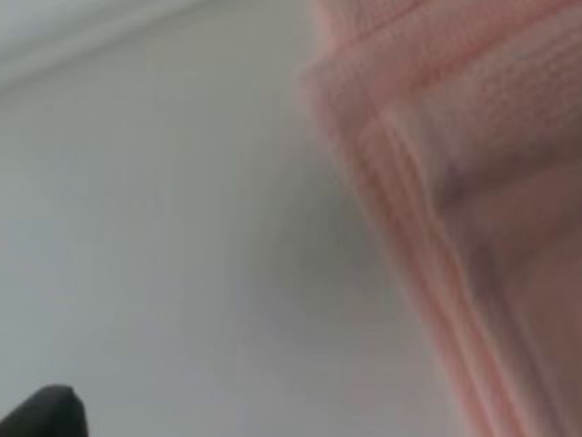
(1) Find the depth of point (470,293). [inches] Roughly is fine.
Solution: roughly 6 inches
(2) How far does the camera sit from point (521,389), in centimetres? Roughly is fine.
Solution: roughly 16 centimetres
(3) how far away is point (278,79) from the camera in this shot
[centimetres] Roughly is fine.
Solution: roughly 15 centimetres
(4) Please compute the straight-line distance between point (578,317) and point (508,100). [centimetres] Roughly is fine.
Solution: roughly 4 centimetres
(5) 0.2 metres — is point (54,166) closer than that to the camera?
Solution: yes
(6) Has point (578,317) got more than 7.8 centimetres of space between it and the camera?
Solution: yes
